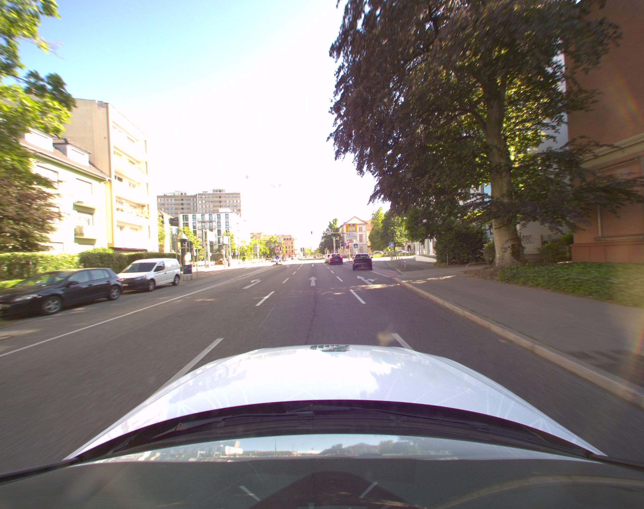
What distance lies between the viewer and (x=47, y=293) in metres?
8.04

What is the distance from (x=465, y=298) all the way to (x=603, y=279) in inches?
125

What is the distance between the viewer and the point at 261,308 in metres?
7.09

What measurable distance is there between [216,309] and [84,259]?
13.4m

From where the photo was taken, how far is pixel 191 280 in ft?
64.6

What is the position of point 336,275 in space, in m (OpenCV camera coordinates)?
(0.68, 1.59, 17.14)

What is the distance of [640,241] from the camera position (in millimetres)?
8794

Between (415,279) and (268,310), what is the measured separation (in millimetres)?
8624

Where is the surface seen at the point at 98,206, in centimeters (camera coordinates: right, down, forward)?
(-2295, -463, 2429)

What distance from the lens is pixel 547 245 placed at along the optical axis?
12998 mm

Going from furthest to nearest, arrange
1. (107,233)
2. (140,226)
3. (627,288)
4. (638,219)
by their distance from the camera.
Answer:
(140,226)
(107,233)
(638,219)
(627,288)

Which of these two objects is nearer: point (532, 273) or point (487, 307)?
point (487, 307)

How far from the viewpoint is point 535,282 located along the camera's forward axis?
26.4ft

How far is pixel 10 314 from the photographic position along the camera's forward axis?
23.9 feet

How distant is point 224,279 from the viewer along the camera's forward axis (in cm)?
1800

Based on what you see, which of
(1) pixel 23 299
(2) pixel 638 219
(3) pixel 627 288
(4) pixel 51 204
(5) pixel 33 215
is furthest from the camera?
(4) pixel 51 204

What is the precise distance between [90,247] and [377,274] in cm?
2733

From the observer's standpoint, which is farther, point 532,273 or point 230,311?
point 532,273

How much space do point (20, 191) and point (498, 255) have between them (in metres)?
25.6

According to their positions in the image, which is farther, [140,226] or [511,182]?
[140,226]

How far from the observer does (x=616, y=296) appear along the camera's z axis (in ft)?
18.2

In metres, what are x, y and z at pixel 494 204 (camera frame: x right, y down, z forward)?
(6.52, -1.86, 9.34)

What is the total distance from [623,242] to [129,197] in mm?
39635
